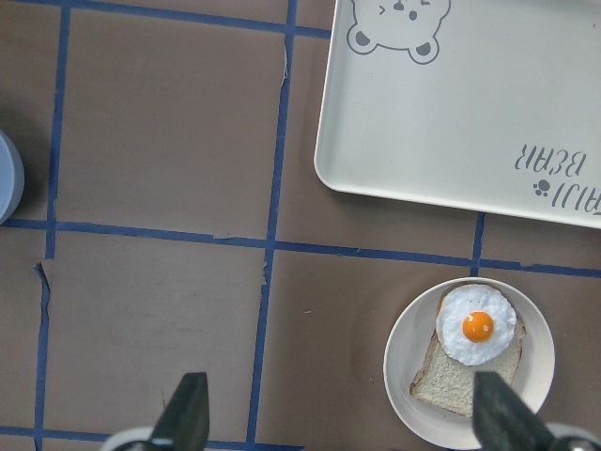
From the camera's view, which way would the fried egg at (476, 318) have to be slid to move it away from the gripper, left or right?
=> Right.
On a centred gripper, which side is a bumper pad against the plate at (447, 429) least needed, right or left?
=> Left.
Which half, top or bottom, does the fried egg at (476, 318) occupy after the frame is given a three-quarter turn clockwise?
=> Top.
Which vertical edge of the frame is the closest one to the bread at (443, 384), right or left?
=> Right.
